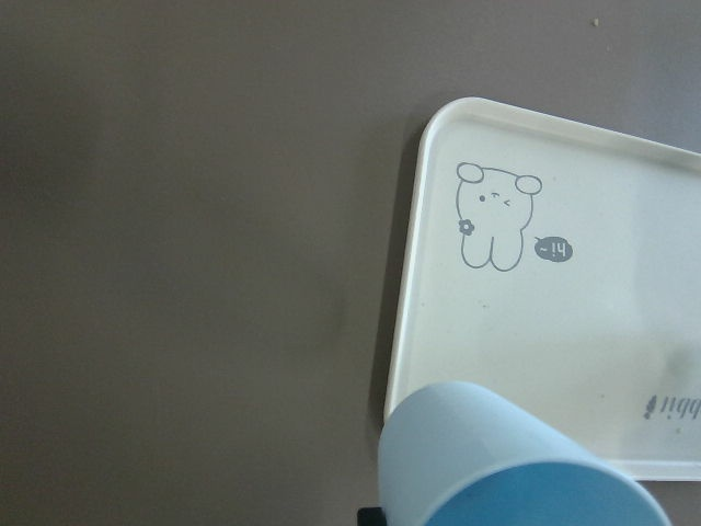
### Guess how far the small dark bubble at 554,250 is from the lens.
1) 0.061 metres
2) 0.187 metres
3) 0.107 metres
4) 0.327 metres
4) 0.327 metres

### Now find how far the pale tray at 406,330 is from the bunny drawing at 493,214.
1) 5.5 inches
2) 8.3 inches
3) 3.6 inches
3) 3.6 inches

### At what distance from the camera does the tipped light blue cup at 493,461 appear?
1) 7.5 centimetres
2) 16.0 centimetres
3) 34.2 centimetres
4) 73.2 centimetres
2) 16.0 centimetres

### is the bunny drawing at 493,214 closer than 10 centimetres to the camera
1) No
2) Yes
1) No

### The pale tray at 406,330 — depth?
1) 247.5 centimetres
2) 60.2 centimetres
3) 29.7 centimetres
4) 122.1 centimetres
3) 29.7 centimetres

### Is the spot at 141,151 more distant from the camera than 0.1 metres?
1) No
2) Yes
2) Yes

